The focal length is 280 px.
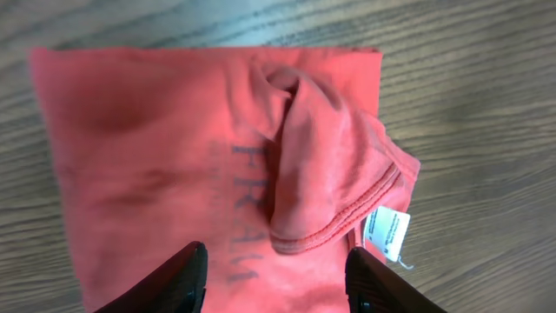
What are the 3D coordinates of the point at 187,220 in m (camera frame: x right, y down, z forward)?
(-0.063, 0.043, 0.192)

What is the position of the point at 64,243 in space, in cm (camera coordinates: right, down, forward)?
(-14.5, 5.8, 18.9)

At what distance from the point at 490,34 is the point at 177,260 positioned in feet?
0.956

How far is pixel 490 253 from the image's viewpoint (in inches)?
12.08

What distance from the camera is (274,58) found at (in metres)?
0.187

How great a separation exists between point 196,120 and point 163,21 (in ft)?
0.206

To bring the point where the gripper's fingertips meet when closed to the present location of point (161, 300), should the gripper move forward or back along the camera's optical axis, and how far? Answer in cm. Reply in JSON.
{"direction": "back", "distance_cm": 3.5}

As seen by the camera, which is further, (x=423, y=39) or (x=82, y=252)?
(x=423, y=39)

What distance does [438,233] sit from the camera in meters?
0.278

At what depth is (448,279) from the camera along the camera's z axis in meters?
0.300

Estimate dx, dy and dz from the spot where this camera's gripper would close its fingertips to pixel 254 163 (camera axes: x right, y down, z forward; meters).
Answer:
(-0.016, -0.029, 0.100)

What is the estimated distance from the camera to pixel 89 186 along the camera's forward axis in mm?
177

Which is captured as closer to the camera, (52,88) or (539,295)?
(52,88)

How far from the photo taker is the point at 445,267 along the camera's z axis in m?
0.294

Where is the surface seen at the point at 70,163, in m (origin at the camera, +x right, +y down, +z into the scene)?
(-0.129, 0.003, 0.173)

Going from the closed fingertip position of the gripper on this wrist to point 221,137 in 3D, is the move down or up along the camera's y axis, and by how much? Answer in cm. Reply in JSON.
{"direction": "up", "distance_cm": 4.7}

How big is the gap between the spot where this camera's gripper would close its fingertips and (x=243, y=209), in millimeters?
108

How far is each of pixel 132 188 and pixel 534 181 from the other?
0.383m

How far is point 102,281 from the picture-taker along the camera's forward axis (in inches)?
7.57

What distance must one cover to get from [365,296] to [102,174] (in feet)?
0.558

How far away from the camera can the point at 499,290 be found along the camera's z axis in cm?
32.8

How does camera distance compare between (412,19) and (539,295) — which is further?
(539,295)

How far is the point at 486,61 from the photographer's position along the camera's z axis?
24.1cm

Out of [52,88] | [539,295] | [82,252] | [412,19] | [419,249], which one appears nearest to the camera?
[52,88]

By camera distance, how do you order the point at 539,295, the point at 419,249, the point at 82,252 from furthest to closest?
1. the point at 539,295
2. the point at 419,249
3. the point at 82,252

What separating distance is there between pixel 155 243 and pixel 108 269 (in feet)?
0.123

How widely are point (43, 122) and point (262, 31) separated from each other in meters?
0.146
